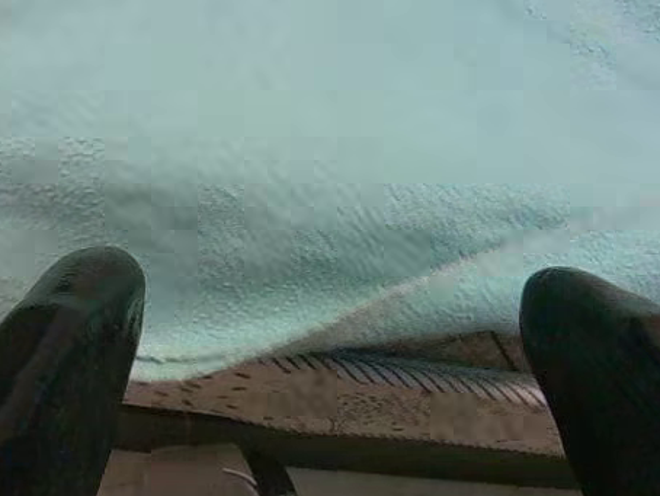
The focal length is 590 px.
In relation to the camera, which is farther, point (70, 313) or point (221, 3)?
point (221, 3)

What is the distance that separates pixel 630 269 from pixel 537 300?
0.076 meters

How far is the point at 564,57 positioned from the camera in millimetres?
199

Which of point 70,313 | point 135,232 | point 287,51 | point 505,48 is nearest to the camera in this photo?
point 70,313

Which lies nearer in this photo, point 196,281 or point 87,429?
point 87,429

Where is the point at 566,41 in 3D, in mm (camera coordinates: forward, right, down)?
(204, 79, -69)

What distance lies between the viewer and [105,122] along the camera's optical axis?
0.135 metres

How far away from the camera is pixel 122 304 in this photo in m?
0.086

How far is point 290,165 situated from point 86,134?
0.158ft

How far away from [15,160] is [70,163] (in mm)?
12

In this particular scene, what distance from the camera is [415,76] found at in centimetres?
17.2

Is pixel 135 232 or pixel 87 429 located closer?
pixel 87 429

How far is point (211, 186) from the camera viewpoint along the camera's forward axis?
0.451 feet

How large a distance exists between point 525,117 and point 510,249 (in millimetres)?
47

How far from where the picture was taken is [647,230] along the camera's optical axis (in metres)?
0.168

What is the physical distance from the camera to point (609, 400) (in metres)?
0.077

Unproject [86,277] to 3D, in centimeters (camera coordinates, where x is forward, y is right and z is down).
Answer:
(8.5, -3.6, 0.4)

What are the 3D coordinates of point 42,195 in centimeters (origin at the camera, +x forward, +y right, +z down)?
(13.1, -6.5, -1.2)

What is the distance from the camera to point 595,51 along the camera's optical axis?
206mm

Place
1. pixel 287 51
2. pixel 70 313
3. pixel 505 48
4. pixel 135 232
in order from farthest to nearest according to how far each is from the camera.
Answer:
pixel 505 48 → pixel 287 51 → pixel 135 232 → pixel 70 313

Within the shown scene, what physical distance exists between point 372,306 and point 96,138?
77 mm

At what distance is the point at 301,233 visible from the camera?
144mm

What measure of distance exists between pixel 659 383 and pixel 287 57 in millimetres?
124
